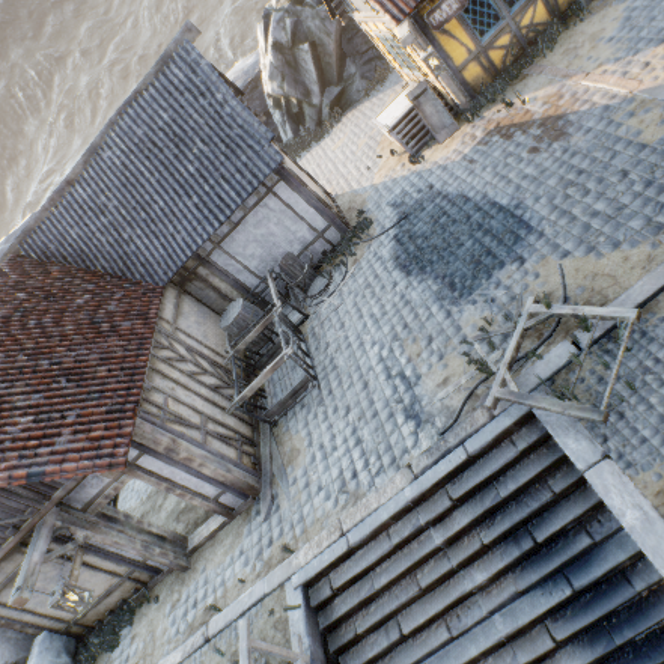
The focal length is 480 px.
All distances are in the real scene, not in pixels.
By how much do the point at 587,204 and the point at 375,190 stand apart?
21.3 feet

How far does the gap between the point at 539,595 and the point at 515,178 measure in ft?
22.6

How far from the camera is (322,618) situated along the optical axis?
24.8 ft

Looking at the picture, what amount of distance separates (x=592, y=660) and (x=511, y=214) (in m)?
6.50

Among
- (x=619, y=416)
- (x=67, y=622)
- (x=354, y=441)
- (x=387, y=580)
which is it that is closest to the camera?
(x=619, y=416)

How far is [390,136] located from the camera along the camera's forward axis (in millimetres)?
12822

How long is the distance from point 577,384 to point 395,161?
8923 millimetres

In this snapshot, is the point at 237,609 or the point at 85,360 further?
the point at 85,360

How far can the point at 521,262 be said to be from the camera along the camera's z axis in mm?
7916

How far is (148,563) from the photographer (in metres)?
10.1

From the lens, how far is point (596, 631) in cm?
613

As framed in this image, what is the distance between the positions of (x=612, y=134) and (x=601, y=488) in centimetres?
591

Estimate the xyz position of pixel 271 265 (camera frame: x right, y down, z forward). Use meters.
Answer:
(-1.62, -1.82, 12.72)

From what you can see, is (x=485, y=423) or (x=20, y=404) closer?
(x=485, y=423)

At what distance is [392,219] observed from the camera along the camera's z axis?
11606 millimetres

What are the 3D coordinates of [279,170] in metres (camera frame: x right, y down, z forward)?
(-1.28, -3.93, 11.28)

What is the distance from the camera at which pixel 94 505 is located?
881cm

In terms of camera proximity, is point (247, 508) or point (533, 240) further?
point (247, 508)

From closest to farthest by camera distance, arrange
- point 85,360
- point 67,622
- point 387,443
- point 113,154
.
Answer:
point 387,443 < point 85,360 < point 67,622 < point 113,154

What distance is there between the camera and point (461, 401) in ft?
24.1

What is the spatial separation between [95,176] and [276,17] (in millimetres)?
11567

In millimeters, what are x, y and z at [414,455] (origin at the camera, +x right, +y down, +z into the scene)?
(1230, 1799, 7447)

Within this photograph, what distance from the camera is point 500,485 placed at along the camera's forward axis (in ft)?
21.8
